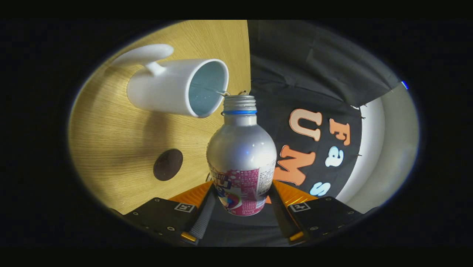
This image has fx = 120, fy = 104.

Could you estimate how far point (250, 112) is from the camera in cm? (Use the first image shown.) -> 9.4 centimeters
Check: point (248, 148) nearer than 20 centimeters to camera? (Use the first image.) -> Yes
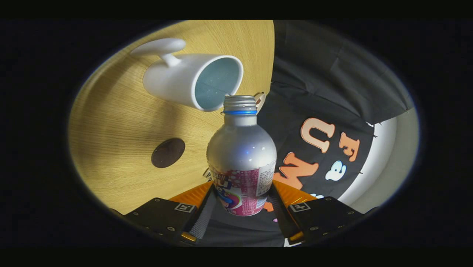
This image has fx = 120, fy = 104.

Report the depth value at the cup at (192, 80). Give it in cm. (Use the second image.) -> 6.9 centimeters
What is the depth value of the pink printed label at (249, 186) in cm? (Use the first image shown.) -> 9.6 centimeters
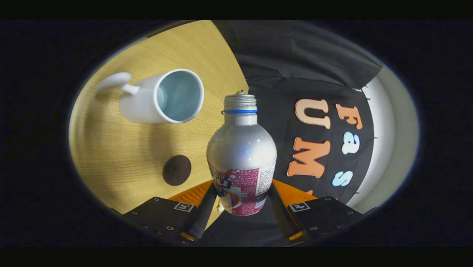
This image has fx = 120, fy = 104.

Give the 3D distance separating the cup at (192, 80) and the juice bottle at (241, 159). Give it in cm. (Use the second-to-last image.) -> 7.6 centimeters
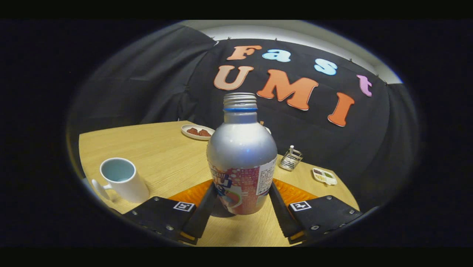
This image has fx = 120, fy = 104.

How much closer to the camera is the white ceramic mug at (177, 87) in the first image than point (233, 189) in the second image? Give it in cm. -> 3.1 centimeters
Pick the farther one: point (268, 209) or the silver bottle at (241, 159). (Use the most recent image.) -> Point (268, 209)
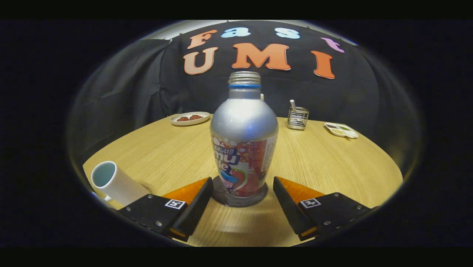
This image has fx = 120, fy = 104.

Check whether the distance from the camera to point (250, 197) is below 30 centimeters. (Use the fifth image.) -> Yes
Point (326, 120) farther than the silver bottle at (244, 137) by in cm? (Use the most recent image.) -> 60.7 centimeters
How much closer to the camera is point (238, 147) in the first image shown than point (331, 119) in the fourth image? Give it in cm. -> 55.2 centimeters
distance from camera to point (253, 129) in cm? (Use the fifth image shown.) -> 10.1 centimeters
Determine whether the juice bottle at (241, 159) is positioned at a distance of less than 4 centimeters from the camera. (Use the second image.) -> No
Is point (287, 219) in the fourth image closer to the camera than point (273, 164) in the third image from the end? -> Yes
